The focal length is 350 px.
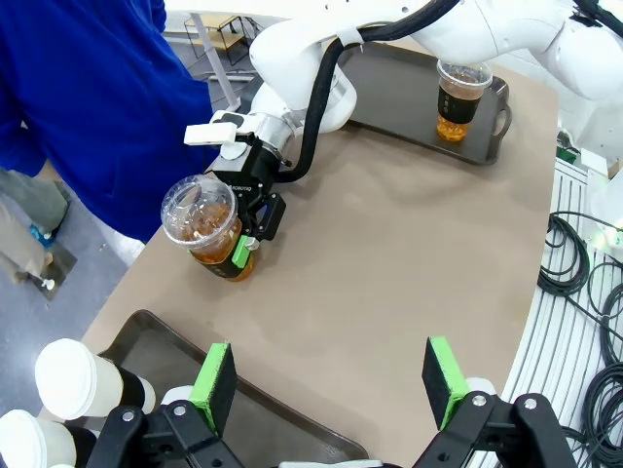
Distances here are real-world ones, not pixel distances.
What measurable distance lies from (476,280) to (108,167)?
0.65 meters

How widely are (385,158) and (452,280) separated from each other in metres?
0.24

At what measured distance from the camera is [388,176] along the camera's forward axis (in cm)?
57.5

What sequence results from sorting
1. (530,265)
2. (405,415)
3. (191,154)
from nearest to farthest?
1. (405,415)
2. (530,265)
3. (191,154)

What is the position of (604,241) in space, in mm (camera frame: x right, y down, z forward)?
(652, 5, 587)

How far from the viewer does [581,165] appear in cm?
70.8

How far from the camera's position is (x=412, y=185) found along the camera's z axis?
562mm

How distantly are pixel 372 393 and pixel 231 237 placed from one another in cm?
26.3

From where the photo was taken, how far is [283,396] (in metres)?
0.43

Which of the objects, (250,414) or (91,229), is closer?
(250,414)

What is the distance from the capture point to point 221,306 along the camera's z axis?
0.50 m

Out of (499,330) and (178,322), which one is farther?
(178,322)

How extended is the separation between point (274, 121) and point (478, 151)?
37.0 centimetres

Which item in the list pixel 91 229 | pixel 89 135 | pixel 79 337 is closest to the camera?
pixel 89 135

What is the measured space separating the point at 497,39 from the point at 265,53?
0.899 ft

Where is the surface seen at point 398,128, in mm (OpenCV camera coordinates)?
(164, -207, 623)

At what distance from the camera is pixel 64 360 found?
292 millimetres

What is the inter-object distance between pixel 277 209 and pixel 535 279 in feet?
1.31

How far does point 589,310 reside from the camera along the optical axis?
54.5 cm

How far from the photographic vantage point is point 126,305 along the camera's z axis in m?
0.51

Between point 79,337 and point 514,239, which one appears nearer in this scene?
point 514,239

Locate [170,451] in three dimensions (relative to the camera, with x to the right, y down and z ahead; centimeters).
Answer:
(-4.4, 6.7, 9.1)

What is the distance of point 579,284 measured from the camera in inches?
22.18
